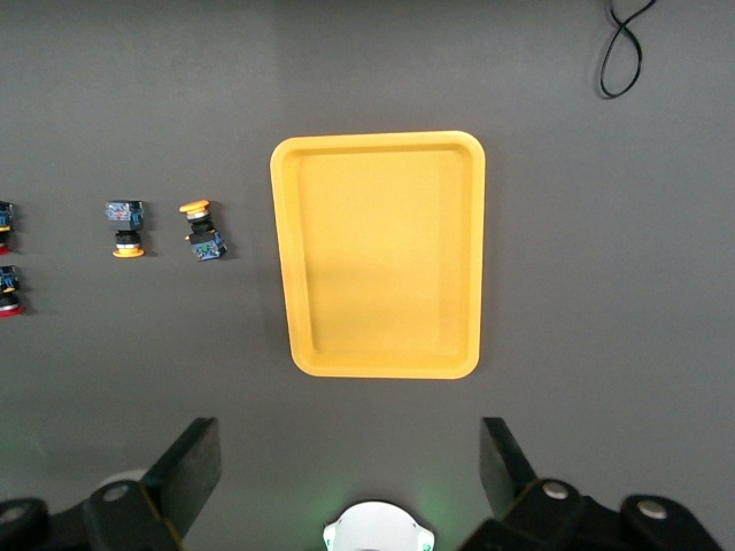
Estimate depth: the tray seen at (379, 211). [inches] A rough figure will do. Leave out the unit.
23
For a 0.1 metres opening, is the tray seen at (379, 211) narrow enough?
no
